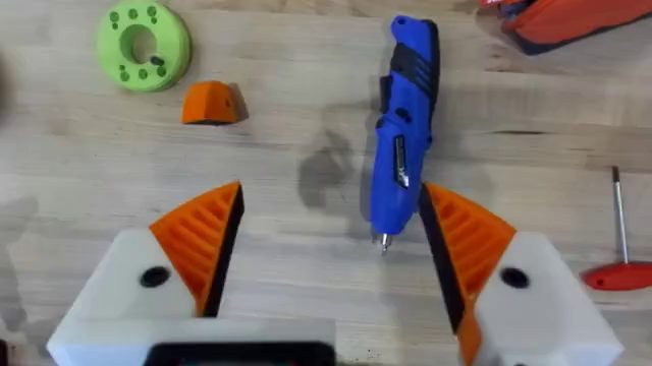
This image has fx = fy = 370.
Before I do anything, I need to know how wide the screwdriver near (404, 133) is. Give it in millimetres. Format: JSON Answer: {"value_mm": 53}
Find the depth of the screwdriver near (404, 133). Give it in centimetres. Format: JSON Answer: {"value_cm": 33.8}
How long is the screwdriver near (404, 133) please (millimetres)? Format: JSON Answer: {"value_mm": 212}
